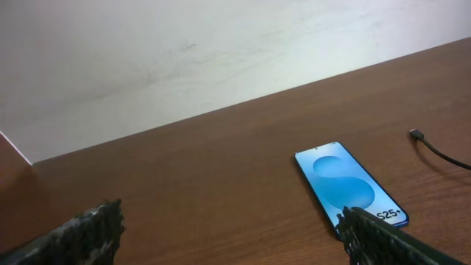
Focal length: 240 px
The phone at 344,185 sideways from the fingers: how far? Right by 0.13 m.
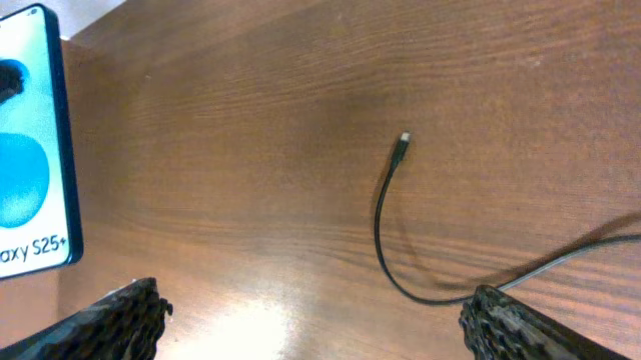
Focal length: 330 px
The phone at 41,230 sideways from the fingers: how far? Left by 0.15 m.
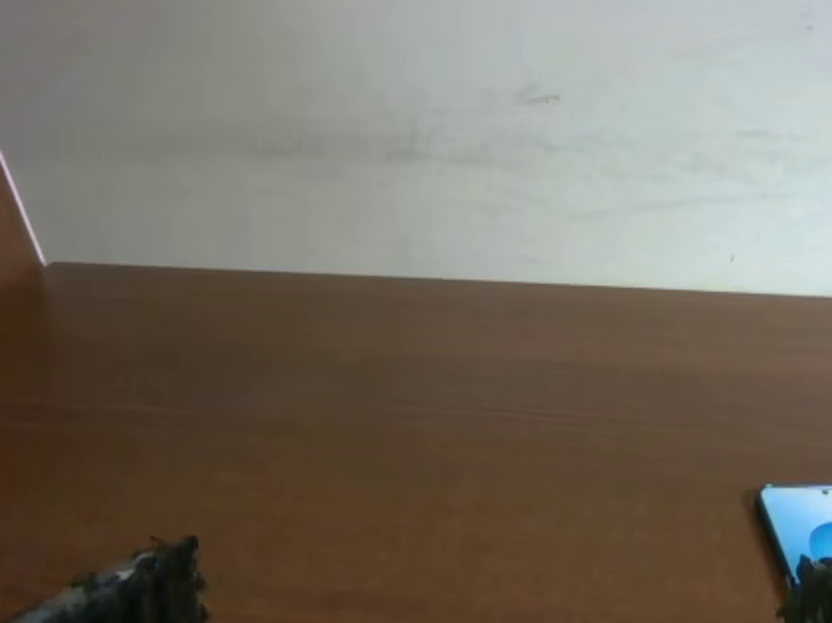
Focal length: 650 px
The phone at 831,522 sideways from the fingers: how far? Right by 0.17 m.
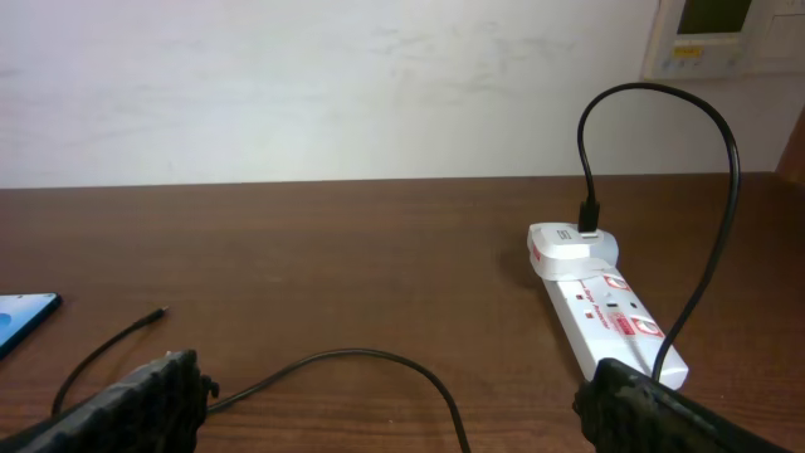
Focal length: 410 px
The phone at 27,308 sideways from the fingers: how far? Left by 0.34 m.
